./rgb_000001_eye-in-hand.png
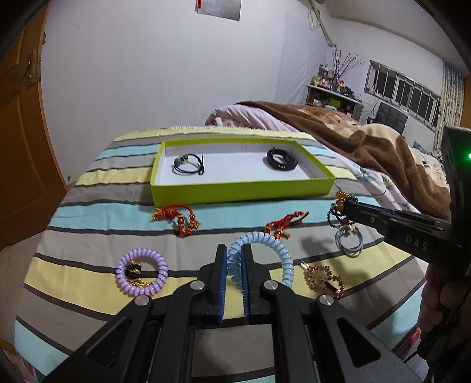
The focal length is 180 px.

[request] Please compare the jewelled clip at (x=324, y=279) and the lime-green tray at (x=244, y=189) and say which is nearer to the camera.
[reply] In this photo, of the jewelled clip at (x=324, y=279) and the lime-green tray at (x=244, y=189), the one closer to the camera is the jewelled clip.
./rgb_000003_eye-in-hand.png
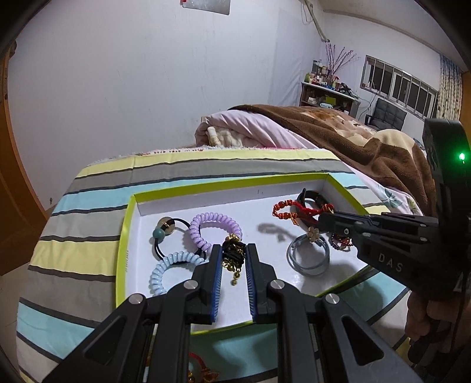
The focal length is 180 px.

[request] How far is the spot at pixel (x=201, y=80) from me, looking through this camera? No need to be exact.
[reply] The spot at pixel (x=201, y=80) appears at a camera distance of 106 cm.
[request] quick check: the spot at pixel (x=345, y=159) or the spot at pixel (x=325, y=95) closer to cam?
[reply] In the comparison between the spot at pixel (x=345, y=159) and the spot at pixel (x=325, y=95), the closer to the camera is the spot at pixel (x=345, y=159).
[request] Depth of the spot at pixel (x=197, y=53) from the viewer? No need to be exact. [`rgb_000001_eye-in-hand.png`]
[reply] The depth of the spot at pixel (x=197, y=53) is 97 cm.
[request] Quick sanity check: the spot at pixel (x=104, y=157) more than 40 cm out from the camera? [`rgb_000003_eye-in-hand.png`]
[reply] Yes
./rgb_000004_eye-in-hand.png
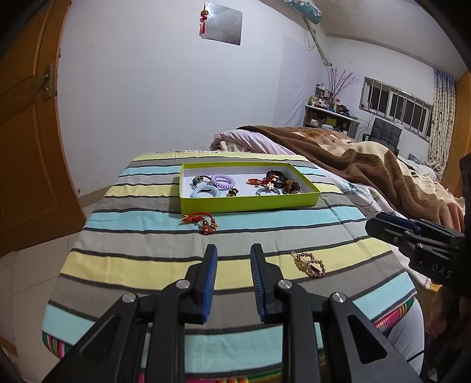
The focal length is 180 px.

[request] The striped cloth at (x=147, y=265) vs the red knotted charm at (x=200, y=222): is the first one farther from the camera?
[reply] No
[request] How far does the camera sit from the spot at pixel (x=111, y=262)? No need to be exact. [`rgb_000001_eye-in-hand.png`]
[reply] From where the picture was taken, the spot at pixel (x=111, y=262) is about 15 cm away.
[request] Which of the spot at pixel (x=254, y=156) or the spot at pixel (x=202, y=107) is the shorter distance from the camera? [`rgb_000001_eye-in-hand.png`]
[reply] Measured from the camera, the closer of the spot at pixel (x=254, y=156) and the spot at pixel (x=202, y=107) is the spot at pixel (x=254, y=156).
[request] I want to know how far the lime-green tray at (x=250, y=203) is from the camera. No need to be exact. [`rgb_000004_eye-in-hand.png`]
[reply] The camera depth at the lime-green tray at (x=250, y=203) is 32 cm.
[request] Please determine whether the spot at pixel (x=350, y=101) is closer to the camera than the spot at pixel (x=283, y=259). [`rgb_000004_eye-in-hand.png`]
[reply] No
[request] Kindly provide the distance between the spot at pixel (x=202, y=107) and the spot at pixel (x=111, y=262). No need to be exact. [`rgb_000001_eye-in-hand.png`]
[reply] The distance of the spot at pixel (x=202, y=107) from the spot at pixel (x=111, y=262) is about 141 cm.
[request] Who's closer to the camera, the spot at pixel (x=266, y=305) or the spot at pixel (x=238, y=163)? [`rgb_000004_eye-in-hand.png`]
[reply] Depth-wise, of the spot at pixel (x=266, y=305) and the spot at pixel (x=238, y=163), the nearer is the spot at pixel (x=266, y=305).
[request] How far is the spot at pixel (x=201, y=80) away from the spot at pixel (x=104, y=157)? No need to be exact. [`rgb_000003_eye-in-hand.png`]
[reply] The 3D distance between the spot at pixel (x=201, y=80) and the spot at pixel (x=104, y=157) comes to 84 cm.
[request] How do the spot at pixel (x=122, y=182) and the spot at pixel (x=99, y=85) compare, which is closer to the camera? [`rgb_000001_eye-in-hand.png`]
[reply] Of the spot at pixel (x=122, y=182) and the spot at pixel (x=99, y=85), nearest the camera position is the spot at pixel (x=122, y=182).
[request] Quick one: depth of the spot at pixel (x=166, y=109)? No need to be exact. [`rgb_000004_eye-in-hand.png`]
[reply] From where the picture was taken, the spot at pixel (x=166, y=109) is about 116 cm away.
